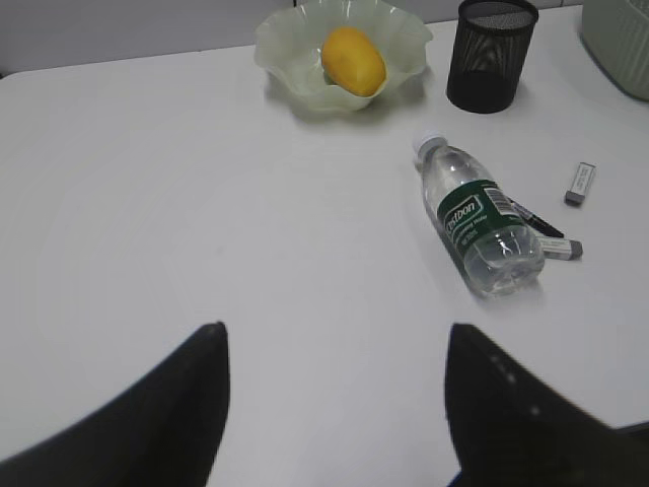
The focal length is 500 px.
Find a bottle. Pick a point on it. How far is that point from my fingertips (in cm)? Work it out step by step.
Where the fingertips would meet: pixel (335, 372), depth: about 12.0 cm
Bottle: pixel (499, 249), depth: about 38.1 cm
Ahead = object depth - fingertip depth = 38.1 - 12.0 = 26.1 cm
Right of the fingertips: about 13.0 cm
Down from the fingertips: about -1.7 cm
Distance = sqrt(ahead^2 + right^2 + down^2) = sqrt(26.1^2 + 13.0^2 + (-1.7)^2) = 29.2 cm
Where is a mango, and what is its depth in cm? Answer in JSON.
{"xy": [352, 61], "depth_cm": 56.1}
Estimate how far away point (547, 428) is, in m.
0.075
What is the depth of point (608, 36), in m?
0.601
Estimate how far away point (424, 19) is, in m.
0.714
